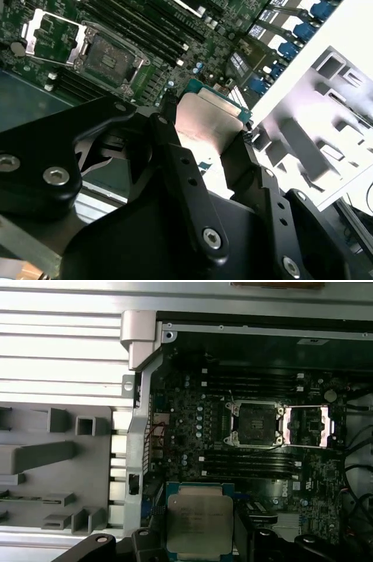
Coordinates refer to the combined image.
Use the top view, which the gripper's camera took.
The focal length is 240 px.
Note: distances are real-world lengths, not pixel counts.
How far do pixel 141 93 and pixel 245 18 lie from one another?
0.593 feet

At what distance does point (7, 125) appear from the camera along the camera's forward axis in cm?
29.4

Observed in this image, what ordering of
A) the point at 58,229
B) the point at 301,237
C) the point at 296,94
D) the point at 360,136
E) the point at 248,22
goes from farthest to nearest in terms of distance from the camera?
the point at 360,136
the point at 296,94
the point at 248,22
the point at 301,237
the point at 58,229

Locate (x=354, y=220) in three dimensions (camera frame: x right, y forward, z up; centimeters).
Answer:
(88.4, 122.3, -42.2)

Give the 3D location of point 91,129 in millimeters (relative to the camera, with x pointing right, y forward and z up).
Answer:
(-35, 86, 4)

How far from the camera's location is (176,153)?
3.43 inches

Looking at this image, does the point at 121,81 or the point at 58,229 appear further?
the point at 121,81

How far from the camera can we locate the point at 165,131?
0.10m

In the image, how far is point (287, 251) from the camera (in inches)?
2.81

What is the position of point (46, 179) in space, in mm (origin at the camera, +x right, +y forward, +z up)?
(-37, 61, -10)

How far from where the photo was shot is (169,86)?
35.5 cm

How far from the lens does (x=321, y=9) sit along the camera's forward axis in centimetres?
20.3

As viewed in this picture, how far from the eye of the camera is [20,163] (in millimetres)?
61

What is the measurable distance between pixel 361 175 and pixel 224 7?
436 millimetres

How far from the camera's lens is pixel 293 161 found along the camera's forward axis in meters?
0.45

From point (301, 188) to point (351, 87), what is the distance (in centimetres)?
22.7

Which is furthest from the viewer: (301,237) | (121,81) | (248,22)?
(121,81)

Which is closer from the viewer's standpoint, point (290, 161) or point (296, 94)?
point (296, 94)

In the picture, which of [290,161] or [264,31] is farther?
[290,161]

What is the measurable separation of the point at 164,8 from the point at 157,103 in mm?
131

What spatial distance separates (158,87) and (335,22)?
0.24 m

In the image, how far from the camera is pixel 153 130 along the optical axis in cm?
10.2

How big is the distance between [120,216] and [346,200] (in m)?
1.52
